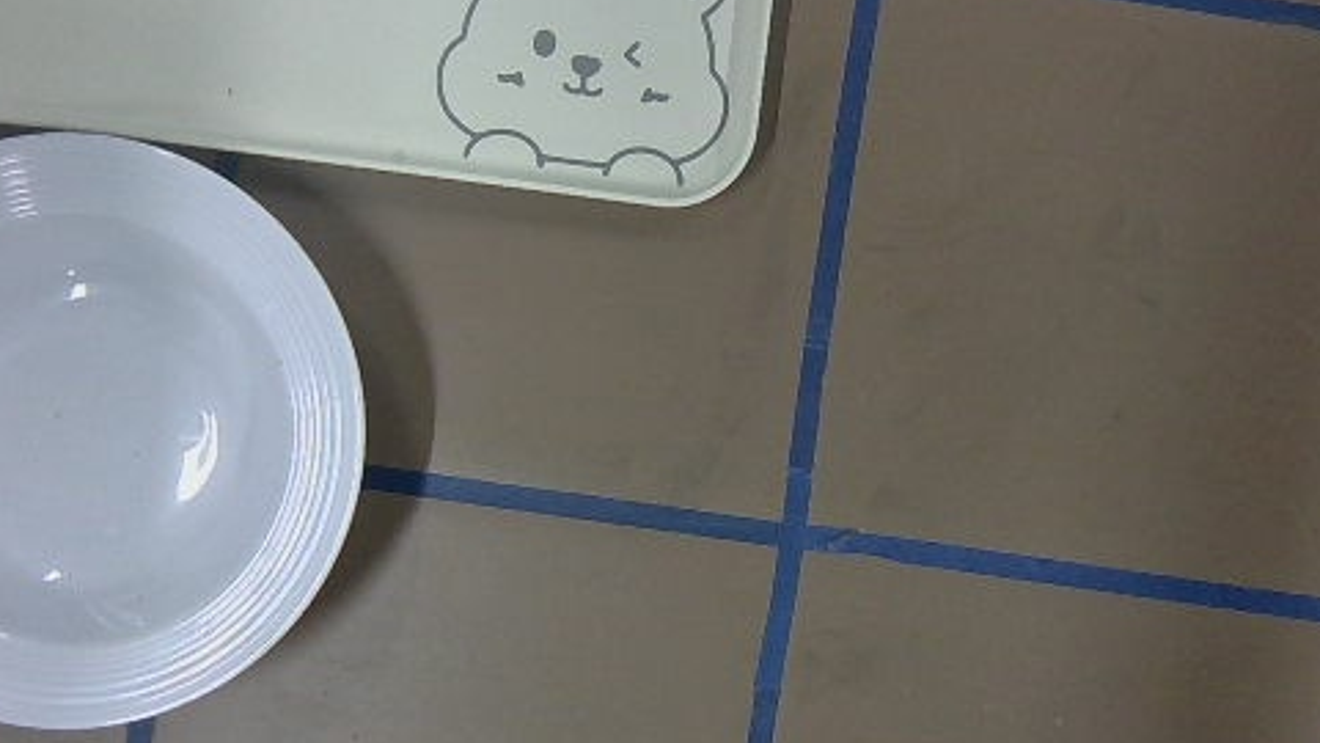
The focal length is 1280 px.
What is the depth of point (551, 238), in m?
0.512
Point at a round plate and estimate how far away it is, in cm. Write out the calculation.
Pixel: (127, 394)
Edges: (125, 141), (125, 719)
Size in the image = 719 − 141 = 578 px
True size ≈ 22.0 cm
Distance = focal length × true size / size in the image = 1280 × 22.0 / 578 = 48.7 cm
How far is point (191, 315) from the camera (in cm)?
49.9
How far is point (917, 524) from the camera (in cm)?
51.7
